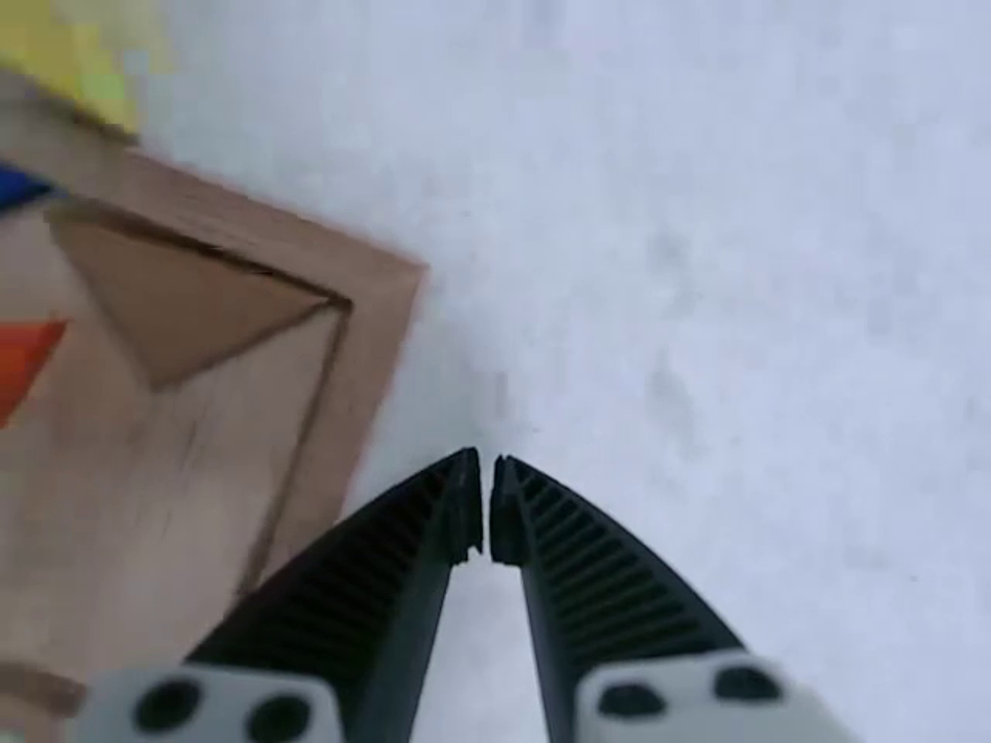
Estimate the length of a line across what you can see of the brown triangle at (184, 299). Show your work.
True size ≈ 2.8 cm
Opposite edges: (151, 385), (205, 245)
Size in the image = √((205 - 151)² + (385 - 245)²) = 150 px
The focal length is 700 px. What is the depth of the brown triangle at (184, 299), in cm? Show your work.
Depth = focal length × true size / size in the image = 700 × 2.8 / 150 = 13.1 cm
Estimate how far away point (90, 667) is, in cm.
14.3
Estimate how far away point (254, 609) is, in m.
0.088
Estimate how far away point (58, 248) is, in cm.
12.2
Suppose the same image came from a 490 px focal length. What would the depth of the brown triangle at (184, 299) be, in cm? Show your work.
Depth = focal length × true size / size in the image = 490 × 2.8 / 150 = 9.1 cm
